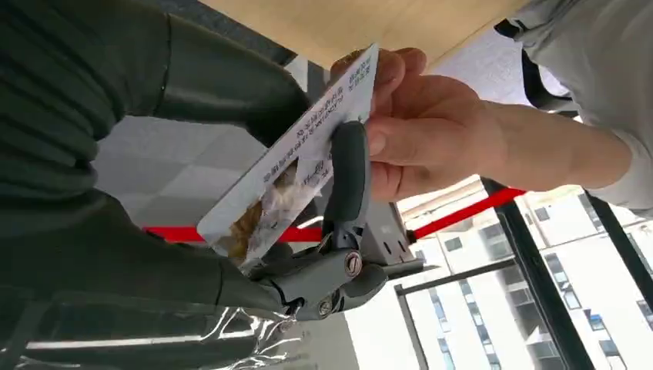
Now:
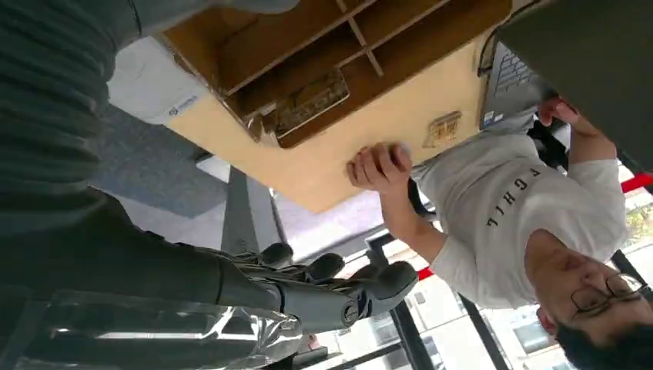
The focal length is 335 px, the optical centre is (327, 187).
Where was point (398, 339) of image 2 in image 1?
[512, 255]
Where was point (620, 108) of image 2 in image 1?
out of view
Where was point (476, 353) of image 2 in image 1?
[614, 274]
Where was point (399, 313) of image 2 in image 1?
[514, 230]
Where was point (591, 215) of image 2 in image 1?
out of view
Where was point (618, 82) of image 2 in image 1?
out of view
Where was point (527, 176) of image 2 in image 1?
out of view
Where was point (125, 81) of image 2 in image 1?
out of view
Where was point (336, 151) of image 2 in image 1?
out of view
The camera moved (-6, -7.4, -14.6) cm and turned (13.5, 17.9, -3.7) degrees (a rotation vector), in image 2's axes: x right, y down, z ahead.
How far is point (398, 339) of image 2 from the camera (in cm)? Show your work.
In image 1: (512, 255)
Lens distortion: small
Corrected for the turn = (512, 255) rotated by (-13.5, -17.9, 3.7) degrees = (394, 339)
Disparity in x = 394 - 398 = -4 px, too small to triangulate
Estimated depth ≈ 342.8 cm
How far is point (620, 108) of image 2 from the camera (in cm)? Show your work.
In image 1: out of view, so can't triangulate
Estimated depth ≈ 32.6 cm
